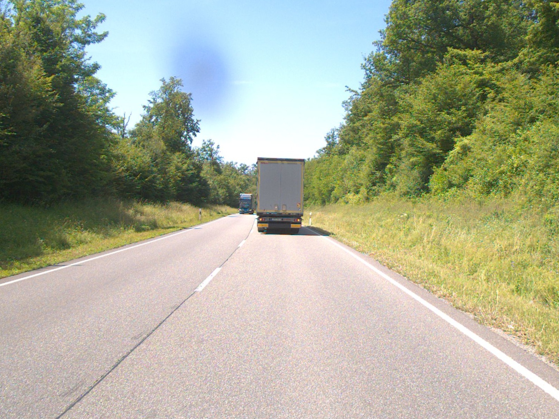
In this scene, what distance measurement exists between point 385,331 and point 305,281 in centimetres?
516

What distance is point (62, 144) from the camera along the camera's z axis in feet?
115

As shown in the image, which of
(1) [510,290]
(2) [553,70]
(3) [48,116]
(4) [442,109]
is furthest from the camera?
(4) [442,109]

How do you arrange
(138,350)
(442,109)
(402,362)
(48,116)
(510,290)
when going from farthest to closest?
(442,109), (48,116), (510,290), (138,350), (402,362)

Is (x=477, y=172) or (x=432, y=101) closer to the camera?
(x=477, y=172)

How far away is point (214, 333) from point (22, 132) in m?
24.9

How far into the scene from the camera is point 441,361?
242 inches

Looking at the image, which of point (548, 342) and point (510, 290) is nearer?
point (548, 342)

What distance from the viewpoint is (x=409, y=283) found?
1247 cm

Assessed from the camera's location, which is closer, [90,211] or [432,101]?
[90,211]

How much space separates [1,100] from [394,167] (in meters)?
40.1

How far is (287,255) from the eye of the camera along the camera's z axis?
1928 centimetres

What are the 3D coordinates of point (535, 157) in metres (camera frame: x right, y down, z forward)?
(10.95, -2.12, 25.53)

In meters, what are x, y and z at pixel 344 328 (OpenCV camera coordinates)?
(0.84, 1.46, 7.84)

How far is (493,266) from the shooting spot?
13.6 meters

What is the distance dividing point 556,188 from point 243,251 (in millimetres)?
10847

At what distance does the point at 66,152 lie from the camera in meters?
33.9

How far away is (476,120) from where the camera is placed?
121 ft

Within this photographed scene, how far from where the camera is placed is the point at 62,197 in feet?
124

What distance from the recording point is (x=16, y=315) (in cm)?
882

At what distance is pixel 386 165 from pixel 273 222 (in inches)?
1372

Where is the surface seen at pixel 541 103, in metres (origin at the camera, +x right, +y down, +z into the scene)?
(12.96, -4.99, 29.44)

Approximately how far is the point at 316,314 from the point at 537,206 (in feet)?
48.9
